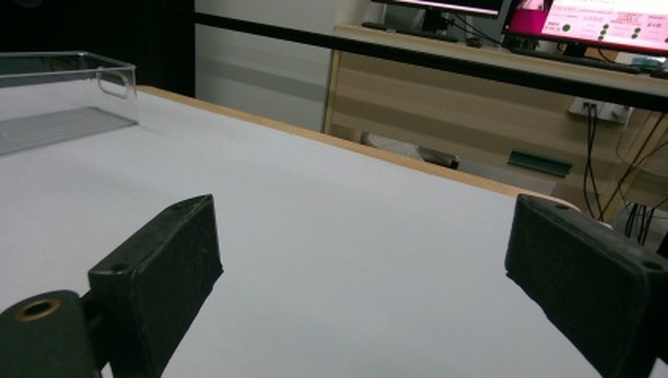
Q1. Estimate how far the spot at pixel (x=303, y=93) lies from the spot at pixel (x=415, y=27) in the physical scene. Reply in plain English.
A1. In the real scene, the spot at pixel (x=415, y=27) and the spot at pixel (x=303, y=93) are separated by 0.868 meters, point to point.

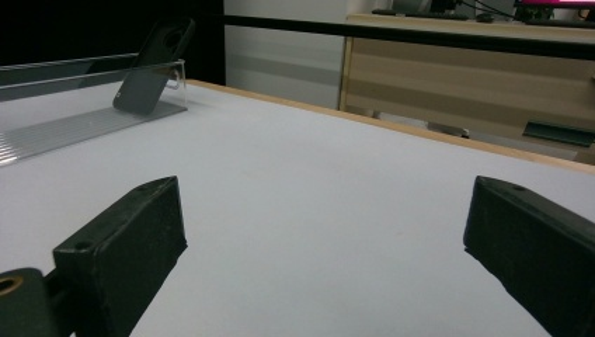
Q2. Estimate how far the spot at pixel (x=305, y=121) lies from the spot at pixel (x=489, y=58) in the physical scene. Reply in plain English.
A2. In the real scene, the spot at pixel (x=489, y=58) and the spot at pixel (x=305, y=121) are separated by 1.080 meters, point to point.

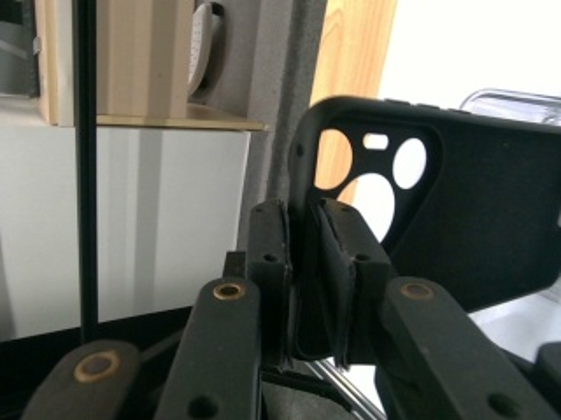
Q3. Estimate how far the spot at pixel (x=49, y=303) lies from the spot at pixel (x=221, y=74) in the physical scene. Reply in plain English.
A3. In the real scene, the spot at pixel (x=221, y=74) and the spot at pixel (x=49, y=303) are separated by 1.140 meters, point to point.

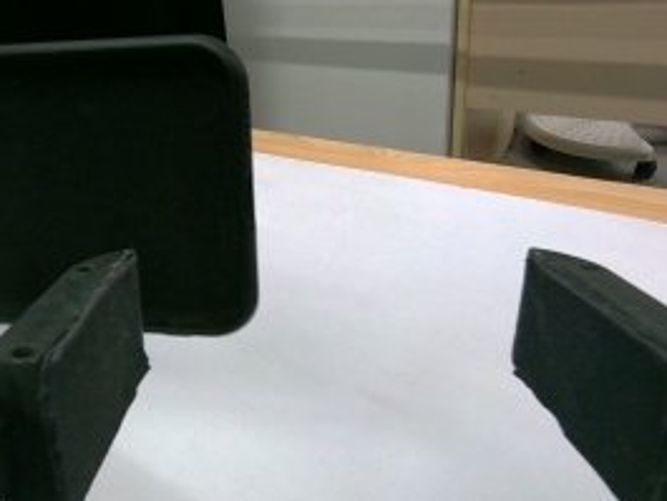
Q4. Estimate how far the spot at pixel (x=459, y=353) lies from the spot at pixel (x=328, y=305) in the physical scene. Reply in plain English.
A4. In the real scene, the spot at pixel (x=328, y=305) and the spot at pixel (x=459, y=353) are separated by 0.076 meters, point to point.

